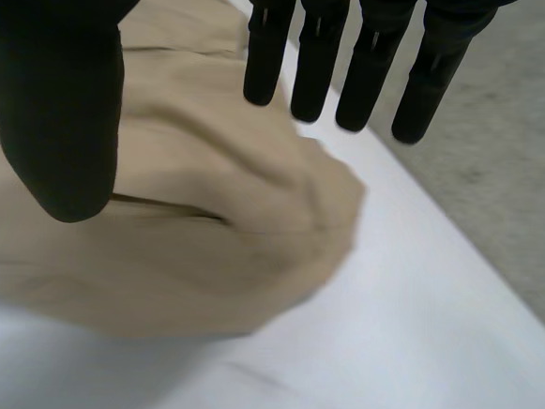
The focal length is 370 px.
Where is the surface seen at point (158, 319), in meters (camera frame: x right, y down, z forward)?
(-0.054, 0.055, 0.174)

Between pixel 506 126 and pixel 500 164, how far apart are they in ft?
0.185

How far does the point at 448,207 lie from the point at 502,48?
0.811ft

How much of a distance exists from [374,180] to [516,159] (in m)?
0.222

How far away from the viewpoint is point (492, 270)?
1.895 ft

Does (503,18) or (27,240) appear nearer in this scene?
(27,240)

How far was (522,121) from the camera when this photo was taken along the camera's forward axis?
20.88 inches

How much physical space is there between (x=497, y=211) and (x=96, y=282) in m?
0.587

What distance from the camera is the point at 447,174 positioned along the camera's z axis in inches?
23.83

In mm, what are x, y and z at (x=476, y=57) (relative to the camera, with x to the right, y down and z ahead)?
(305, -219, 551)

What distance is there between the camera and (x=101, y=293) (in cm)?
16.6

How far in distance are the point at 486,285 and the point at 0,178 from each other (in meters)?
0.566

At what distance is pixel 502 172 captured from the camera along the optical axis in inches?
21.91

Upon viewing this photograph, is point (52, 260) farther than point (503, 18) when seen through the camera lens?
No

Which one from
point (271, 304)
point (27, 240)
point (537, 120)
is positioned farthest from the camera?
point (537, 120)

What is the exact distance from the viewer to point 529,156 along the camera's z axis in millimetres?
532

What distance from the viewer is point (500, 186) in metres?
0.562

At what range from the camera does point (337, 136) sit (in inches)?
21.09

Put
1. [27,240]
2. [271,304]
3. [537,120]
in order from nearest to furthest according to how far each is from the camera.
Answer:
1. [27,240]
2. [271,304]
3. [537,120]

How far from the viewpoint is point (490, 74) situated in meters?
0.546

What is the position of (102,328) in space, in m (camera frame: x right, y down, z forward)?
(-0.075, 0.055, 0.161)

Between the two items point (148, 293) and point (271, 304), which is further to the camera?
point (271, 304)
